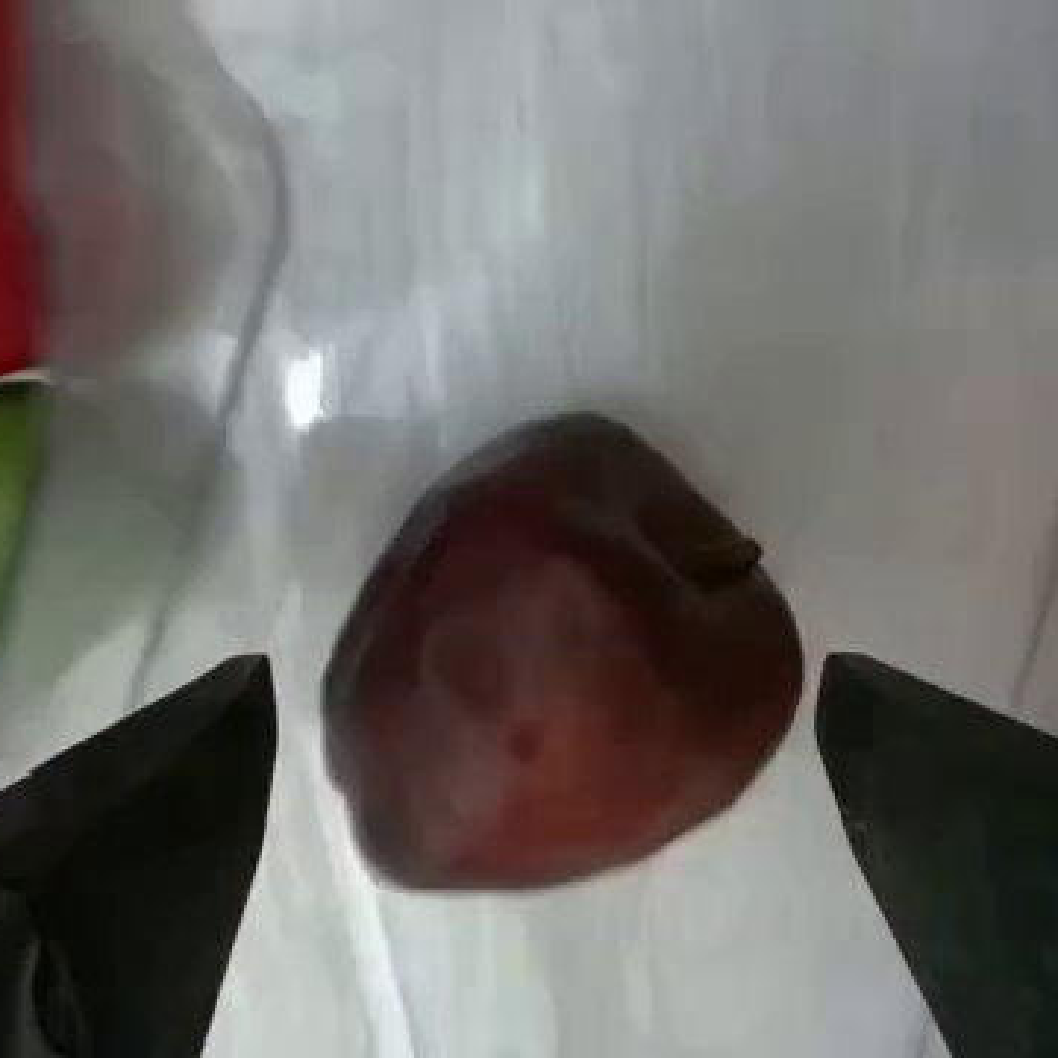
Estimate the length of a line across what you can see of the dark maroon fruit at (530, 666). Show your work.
Actual span ~ 7.4 cm
Edges: (331, 763), (760, 557)
Span in pixels = sqrt((760 - 331)**2 + (763 - 557)**2) = 476 px
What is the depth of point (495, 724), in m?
0.130
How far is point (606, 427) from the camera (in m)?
0.165
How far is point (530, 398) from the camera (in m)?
0.186
